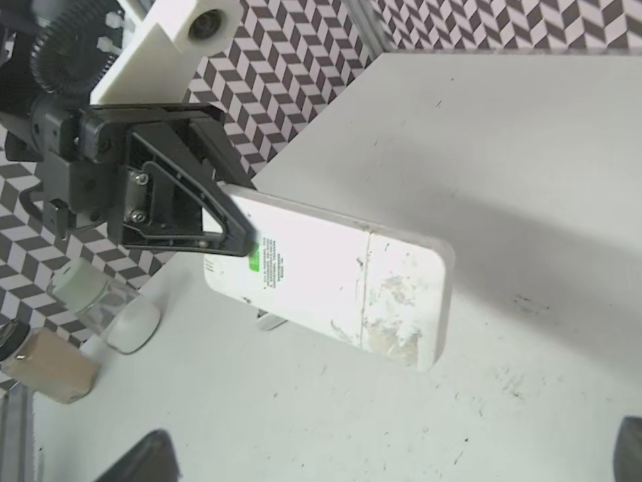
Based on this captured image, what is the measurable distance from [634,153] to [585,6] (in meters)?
0.202

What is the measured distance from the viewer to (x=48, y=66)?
0.826ft

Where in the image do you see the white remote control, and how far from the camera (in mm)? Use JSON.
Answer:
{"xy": [337, 281], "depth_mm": 210}

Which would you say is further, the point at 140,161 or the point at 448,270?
the point at 140,161

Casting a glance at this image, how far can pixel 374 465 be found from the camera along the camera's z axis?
31.7cm

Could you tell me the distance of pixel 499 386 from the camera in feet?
0.965

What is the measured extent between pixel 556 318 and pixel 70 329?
72.8 centimetres

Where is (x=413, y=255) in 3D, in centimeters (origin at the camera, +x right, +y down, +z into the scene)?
(4.0, 0.6, 18.6)

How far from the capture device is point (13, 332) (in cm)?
56.6

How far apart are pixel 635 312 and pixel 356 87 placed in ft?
1.910

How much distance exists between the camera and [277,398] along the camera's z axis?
410 millimetres

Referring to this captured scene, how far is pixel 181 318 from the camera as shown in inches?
23.19

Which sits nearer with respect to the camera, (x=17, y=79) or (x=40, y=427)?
(x=17, y=79)

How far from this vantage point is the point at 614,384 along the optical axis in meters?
0.251

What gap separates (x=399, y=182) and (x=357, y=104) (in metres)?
0.245

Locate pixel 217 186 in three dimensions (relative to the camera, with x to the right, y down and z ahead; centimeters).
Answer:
(-5.1, -2.7, 24.0)

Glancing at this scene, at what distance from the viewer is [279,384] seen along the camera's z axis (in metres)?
0.419

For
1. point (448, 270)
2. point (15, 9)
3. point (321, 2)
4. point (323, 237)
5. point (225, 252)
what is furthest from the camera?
point (321, 2)
